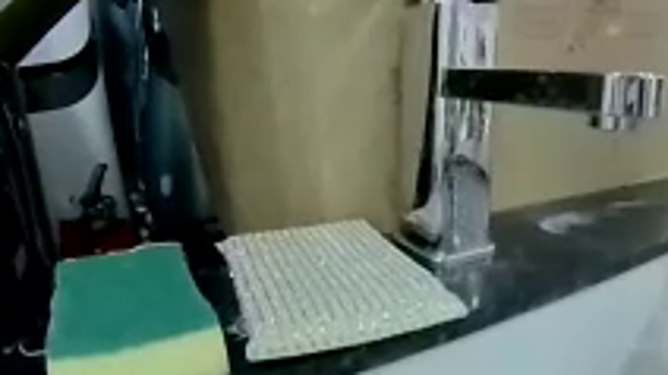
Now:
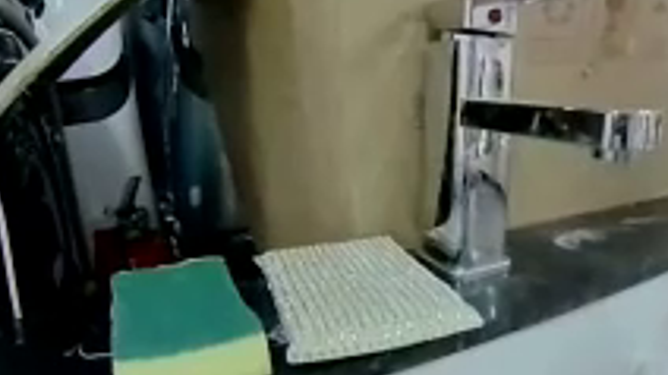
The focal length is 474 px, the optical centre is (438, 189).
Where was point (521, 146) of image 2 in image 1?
[507, 120]
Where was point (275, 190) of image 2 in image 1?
[241, 171]
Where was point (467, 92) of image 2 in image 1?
[449, 61]
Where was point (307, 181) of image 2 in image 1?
[274, 159]
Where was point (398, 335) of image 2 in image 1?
[373, 327]
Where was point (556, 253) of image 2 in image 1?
[542, 238]
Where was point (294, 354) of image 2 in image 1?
[255, 350]
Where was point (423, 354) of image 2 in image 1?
[401, 348]
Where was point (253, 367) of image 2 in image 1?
[208, 365]
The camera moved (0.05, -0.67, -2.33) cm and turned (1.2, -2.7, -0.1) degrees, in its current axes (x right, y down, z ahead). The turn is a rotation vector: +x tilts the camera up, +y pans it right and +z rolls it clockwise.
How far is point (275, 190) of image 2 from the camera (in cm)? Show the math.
Match in image 1: (241, 171)
Lens distortion: too large to triangulate
Depth by eye ≈ 35.7 cm
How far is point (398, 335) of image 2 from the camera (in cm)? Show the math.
Match in image 1: (373, 327)
Lens distortion: small
Corrected for the turn = (373, 327) rotated by (-1.2, 2.7, 0.1) degrees = (395, 337)
Parallax in x = 395 − 398 = -3 px, too small to triangulate
Depth by eye ≈ 20.9 cm
